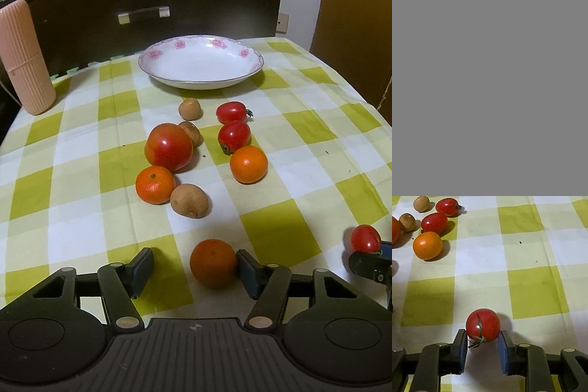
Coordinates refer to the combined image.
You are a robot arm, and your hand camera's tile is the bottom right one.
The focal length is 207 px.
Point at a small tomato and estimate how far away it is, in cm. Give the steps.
Position in the image: (483, 325)
Edges: (479, 308), (486, 342)
Size in pixels = sqrt((486 - 479)**2 + (342 - 308)**2) = 35 px
Physical size ~ 2.5 cm
Distance from the camera = focal length * physical size / size in pixels = 207 * 2.5 / 35 = 14.8 cm
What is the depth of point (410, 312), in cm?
20.3
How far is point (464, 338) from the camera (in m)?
0.12
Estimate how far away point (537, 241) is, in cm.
23.5
